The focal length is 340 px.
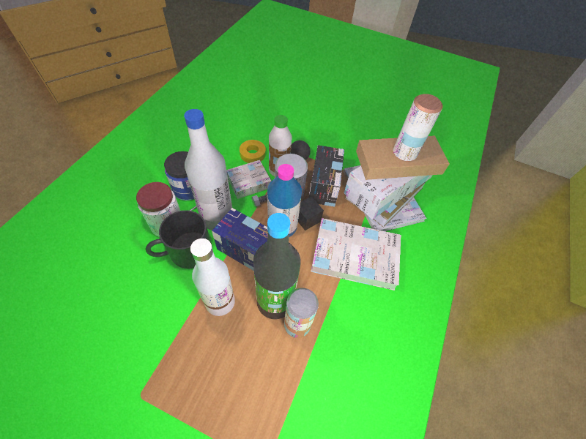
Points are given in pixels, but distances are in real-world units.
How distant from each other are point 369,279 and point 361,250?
0.066 meters

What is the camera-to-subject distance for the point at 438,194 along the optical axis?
2.876 feet

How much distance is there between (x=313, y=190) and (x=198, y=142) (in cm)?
30.8

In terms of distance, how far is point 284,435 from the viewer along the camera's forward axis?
0.569 meters

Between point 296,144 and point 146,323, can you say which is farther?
point 296,144

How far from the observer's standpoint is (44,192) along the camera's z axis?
0.807 m

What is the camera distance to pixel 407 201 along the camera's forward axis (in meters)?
0.829

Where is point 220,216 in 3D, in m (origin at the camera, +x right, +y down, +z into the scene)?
(-0.159, -0.007, 0.734)

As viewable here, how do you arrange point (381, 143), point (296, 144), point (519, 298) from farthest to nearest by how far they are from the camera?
point (519, 298) → point (296, 144) → point (381, 143)

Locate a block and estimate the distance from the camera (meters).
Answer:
(310, 213), 0.761 meters

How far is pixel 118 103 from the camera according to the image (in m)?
2.033

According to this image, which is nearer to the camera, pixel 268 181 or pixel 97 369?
pixel 97 369

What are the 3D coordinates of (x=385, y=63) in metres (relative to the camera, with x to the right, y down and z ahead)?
(0.328, -0.553, 1.192)

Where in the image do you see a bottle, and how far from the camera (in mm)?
[278,141], 774 mm

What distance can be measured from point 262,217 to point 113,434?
49.0 cm

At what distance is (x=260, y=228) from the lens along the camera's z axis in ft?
2.270

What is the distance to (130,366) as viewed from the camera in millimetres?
612

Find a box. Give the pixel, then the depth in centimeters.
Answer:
[327,175], 78.3 centimeters

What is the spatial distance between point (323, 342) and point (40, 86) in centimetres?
239.3

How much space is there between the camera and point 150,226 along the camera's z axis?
72.6 centimetres
